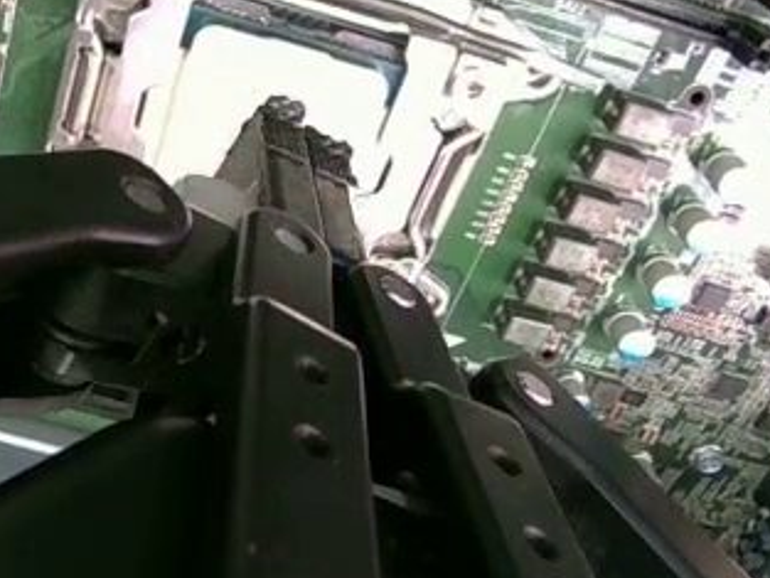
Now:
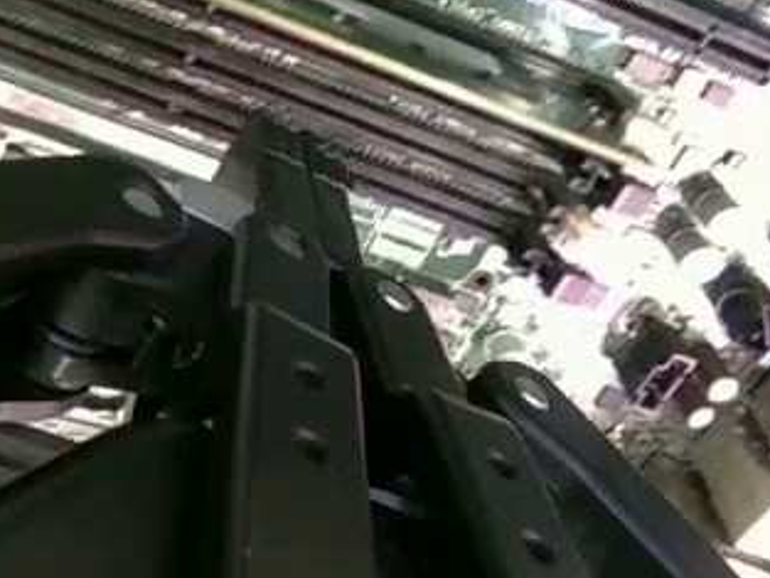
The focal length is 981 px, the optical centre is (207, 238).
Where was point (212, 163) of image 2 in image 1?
out of view
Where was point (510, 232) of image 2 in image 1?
[735, 32]
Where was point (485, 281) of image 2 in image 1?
[701, 98]
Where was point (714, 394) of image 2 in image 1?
out of view
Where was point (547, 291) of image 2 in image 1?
out of view
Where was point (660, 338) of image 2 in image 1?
out of view
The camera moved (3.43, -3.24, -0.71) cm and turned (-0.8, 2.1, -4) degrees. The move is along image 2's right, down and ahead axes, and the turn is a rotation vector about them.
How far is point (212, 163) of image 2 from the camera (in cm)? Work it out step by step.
Match in image 1: out of view, so can't triangulate
Estimated depth ≈ 19.0 cm
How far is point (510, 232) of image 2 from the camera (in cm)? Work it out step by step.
Match in image 1: (735, 32)
Lens distortion: small
Corrected for the turn = (735, 32) rotated by (0.8, -2.1, 4) degrees = (704, 57)
Parallax in x = 704 − 510 = 194 px
Pixels from centre = 704 − 207 = 497 px
Depth = (focal length × move right − pixels from centre × move ahead) ÷ parallax = (981 × 3.43 − 497 × (-0.71)) ÷ 194 = (3364.83 − (-352.87)) ÷ 194 = 3717.7 ÷ 194 = 19.2 cm
